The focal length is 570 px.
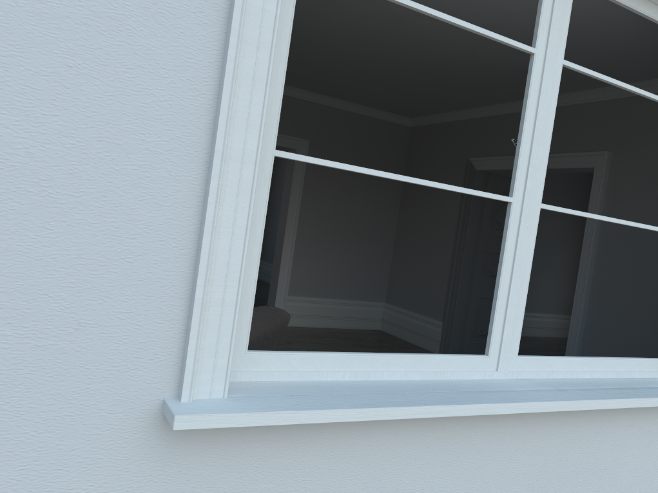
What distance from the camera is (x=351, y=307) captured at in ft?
23.5

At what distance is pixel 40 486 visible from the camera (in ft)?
4.40

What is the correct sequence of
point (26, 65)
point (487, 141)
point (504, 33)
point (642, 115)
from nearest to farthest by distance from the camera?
point (26, 65), point (504, 33), point (642, 115), point (487, 141)

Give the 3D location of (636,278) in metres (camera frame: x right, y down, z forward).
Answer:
(2.41, 0.25, 4.47)

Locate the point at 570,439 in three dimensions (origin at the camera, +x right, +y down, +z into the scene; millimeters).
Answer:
(937, 751, 2221)

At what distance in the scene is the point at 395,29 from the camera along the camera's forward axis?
4140 mm

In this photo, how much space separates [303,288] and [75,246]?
219 inches

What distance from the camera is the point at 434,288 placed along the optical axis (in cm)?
660

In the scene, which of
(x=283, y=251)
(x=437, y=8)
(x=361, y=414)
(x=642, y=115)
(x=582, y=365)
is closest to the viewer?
(x=361, y=414)

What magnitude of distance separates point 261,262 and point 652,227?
9.08m

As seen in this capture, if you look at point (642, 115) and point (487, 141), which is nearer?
point (642, 115)

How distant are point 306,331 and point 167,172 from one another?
209 inches

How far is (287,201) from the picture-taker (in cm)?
668

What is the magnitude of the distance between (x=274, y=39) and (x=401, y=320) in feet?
19.1

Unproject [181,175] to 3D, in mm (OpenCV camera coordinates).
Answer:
(-366, -177, 1417)

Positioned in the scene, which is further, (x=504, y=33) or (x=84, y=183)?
(x=504, y=33)

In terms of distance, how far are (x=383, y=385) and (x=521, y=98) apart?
14.6 ft

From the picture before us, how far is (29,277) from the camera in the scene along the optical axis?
1.28m

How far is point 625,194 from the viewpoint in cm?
463

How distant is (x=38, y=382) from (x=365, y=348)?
499 centimetres

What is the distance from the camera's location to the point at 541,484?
217 centimetres

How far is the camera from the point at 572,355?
16.0ft
